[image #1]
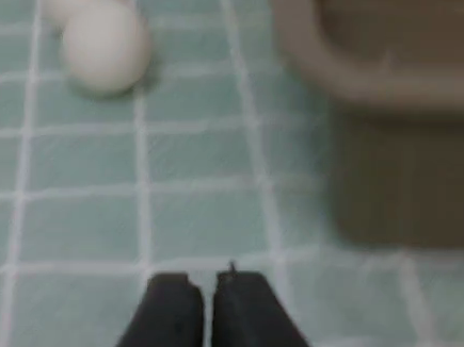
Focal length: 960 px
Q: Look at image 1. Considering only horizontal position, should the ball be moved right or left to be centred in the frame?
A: right
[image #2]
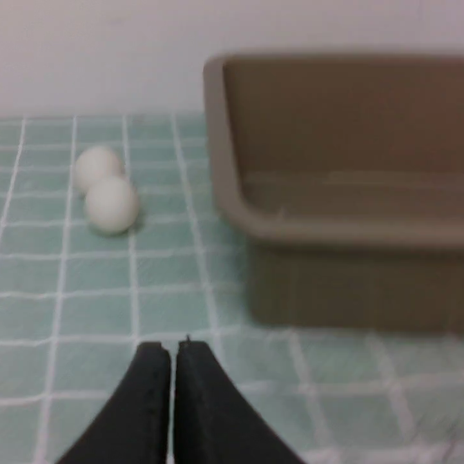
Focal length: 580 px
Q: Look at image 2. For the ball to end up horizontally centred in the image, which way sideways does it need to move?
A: right
